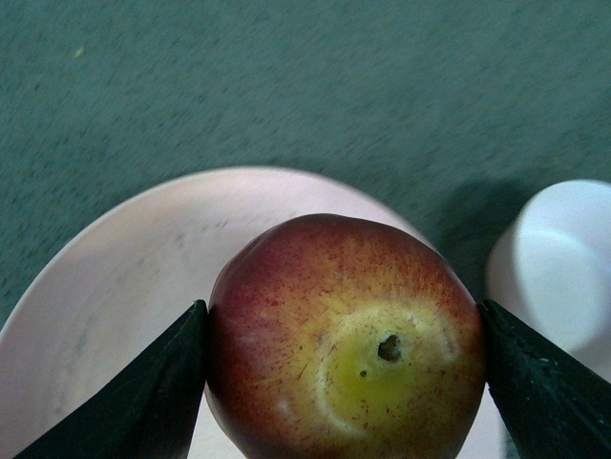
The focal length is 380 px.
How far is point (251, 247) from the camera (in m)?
0.102
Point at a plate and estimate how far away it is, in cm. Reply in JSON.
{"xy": [124, 279], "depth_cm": 19.0}
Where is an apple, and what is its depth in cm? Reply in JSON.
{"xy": [348, 348], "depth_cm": 8.0}
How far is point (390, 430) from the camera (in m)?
0.078
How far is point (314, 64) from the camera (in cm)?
28.7
